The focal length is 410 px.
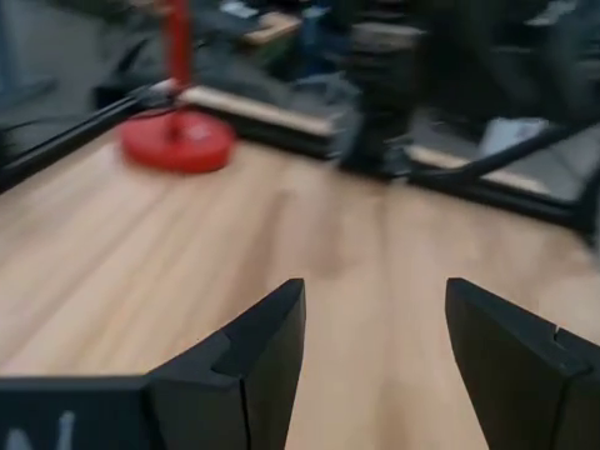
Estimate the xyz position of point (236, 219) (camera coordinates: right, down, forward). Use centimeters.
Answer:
(-6.9, -0.6, 46.3)

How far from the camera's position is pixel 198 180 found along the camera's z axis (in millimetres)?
516

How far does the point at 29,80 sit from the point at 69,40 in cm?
95.3

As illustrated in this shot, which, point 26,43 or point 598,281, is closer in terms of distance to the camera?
point 598,281

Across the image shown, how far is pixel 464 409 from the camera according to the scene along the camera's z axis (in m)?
0.308

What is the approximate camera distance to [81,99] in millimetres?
2671

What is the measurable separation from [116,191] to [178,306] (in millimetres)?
185

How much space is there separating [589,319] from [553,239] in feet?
0.586

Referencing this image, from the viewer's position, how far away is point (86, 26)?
12.288 feet

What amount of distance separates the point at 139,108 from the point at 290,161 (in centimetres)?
23.9

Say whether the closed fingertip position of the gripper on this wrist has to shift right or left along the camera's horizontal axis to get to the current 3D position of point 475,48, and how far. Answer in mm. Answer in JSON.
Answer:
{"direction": "right", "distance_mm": 71}

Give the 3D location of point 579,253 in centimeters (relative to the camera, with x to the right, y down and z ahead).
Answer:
(42.0, 4.2, 56.4)

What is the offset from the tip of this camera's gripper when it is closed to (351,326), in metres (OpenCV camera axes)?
(0.026, 0.071, 0.252)

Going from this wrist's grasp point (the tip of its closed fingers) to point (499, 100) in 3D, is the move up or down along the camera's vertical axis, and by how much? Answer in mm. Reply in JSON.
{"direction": "up", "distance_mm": 86}

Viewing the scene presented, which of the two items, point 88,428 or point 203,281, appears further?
point 203,281

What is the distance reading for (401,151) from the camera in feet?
2.058

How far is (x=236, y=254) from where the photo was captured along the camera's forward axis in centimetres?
41.4

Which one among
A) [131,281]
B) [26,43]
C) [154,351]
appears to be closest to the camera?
[154,351]

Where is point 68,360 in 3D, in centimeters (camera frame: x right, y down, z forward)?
(-15.6, 9.2, 28.9)

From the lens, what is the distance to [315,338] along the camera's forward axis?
342mm

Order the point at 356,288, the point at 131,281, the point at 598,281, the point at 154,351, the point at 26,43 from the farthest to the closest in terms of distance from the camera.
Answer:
the point at 26,43 > the point at 598,281 > the point at 356,288 > the point at 131,281 > the point at 154,351

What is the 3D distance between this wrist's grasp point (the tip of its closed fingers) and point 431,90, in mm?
167

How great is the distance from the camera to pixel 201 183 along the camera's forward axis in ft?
1.681

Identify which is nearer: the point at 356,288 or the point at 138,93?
the point at 356,288

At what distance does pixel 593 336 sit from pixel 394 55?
1.268ft

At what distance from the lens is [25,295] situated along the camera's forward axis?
0.327 metres

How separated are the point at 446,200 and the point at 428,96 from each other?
41.4 cm
